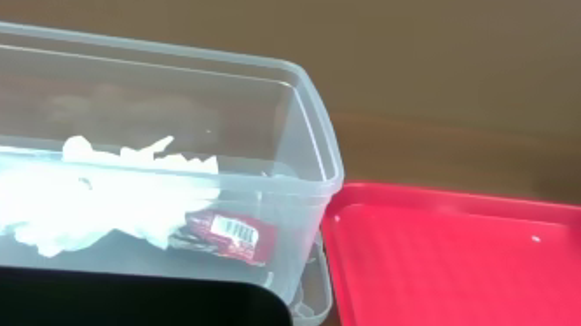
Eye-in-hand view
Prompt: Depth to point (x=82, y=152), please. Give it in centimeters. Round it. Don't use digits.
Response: Forty-five centimetres

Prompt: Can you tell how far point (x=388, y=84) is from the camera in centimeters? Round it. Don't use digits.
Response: Sixty-four centimetres

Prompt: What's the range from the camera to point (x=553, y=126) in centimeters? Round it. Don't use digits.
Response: Seventy centimetres

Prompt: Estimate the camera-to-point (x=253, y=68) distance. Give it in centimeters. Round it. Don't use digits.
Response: Forty-three centimetres

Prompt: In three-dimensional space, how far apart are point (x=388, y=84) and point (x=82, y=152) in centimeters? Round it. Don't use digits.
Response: Thirty-four centimetres

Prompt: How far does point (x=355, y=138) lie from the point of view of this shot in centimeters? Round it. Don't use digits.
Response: Fifty-nine centimetres

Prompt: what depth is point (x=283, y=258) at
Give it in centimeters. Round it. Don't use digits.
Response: Thirty-two centimetres

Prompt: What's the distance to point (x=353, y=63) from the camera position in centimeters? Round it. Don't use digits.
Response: Sixty-two centimetres

